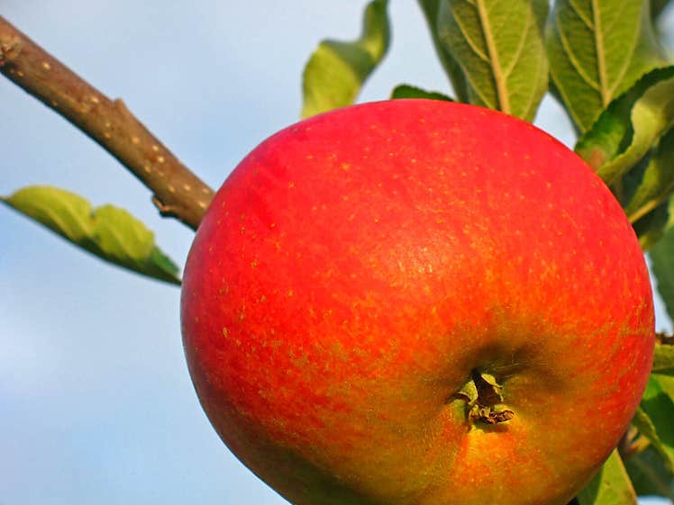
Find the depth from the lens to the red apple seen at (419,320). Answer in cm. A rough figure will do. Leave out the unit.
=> 21
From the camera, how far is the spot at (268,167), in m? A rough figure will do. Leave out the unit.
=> 0.23
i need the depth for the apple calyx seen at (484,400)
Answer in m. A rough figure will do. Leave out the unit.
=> 0.23
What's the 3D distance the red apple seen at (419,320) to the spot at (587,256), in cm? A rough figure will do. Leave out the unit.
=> 3
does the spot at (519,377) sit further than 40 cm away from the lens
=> No
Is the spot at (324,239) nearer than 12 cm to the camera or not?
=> No
